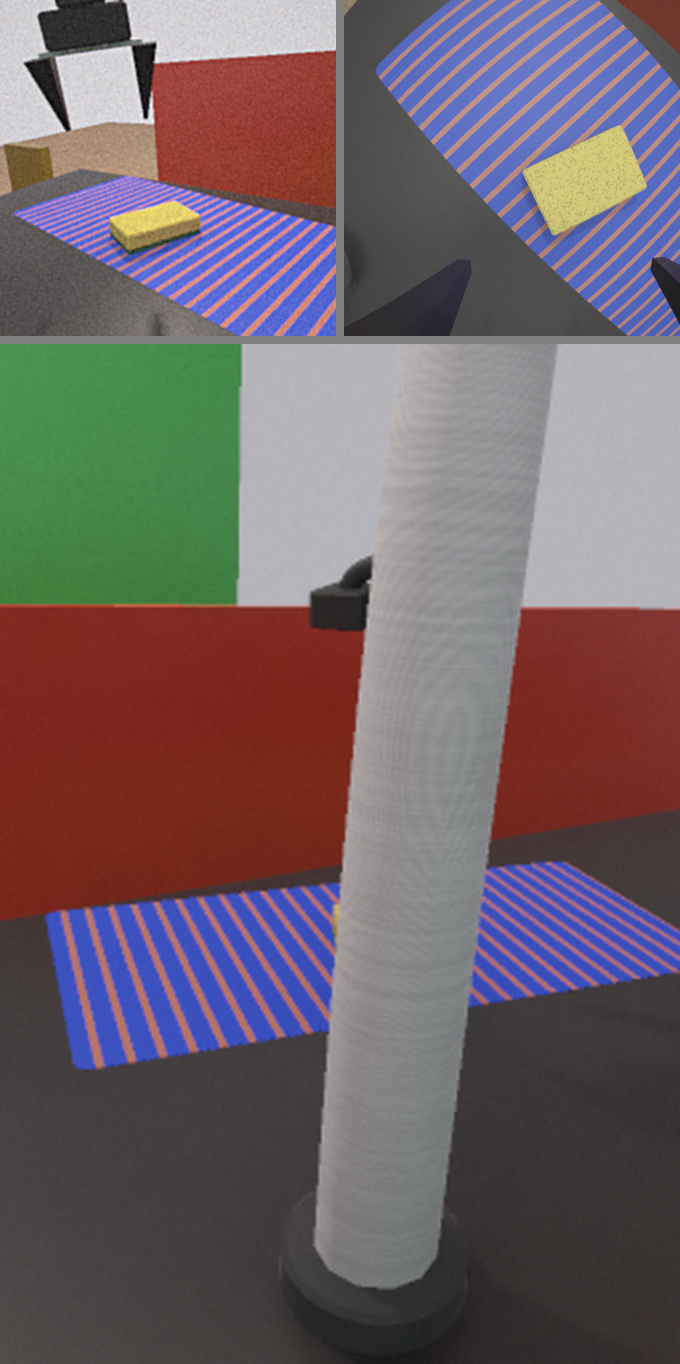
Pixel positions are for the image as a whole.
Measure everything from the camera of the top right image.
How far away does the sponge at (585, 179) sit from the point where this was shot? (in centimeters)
around 24.3 cm
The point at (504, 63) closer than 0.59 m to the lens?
yes
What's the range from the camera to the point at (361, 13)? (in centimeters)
around 27.1 cm
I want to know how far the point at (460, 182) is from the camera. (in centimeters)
around 27.3 cm
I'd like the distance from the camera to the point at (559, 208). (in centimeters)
around 24.5 cm
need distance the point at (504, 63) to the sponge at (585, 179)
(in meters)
around 0.146 m
